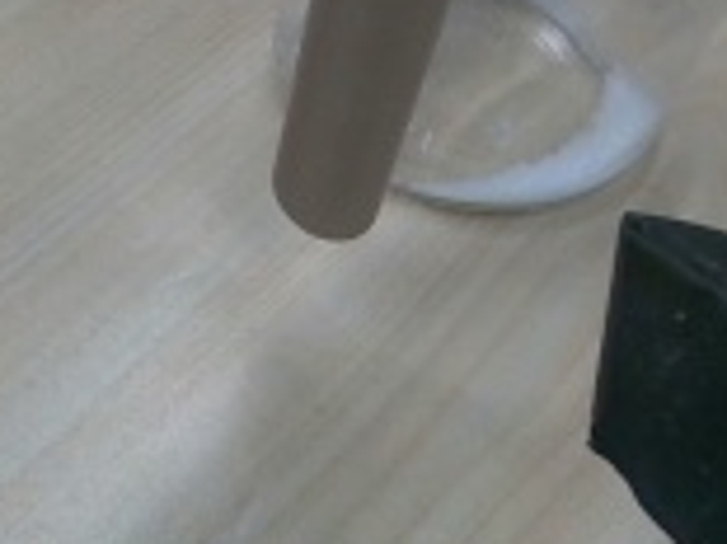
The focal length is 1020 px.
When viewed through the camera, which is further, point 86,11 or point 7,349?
point 86,11

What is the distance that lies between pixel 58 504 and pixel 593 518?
8.2cm

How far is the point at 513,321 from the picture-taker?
0.19 metres

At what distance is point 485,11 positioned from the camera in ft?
0.54

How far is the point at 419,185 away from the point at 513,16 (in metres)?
0.04

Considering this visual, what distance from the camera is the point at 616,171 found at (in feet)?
0.69

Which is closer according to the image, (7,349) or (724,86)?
(7,349)

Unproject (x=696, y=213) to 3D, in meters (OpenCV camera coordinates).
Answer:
(0.062, -0.012, 0.213)

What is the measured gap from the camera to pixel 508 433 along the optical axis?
175 mm

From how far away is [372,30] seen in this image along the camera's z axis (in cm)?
13.3

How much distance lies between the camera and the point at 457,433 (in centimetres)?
17.3

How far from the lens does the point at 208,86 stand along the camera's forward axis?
0.21 m

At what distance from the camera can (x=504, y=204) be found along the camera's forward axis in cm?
20.0

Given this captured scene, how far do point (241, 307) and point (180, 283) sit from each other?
12mm

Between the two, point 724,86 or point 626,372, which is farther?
point 724,86

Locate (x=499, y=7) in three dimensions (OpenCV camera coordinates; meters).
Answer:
(0.020, -0.042, 0.165)

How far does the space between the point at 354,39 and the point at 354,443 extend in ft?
0.22

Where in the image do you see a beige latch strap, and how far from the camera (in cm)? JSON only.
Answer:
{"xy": [382, 7], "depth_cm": 13.1}
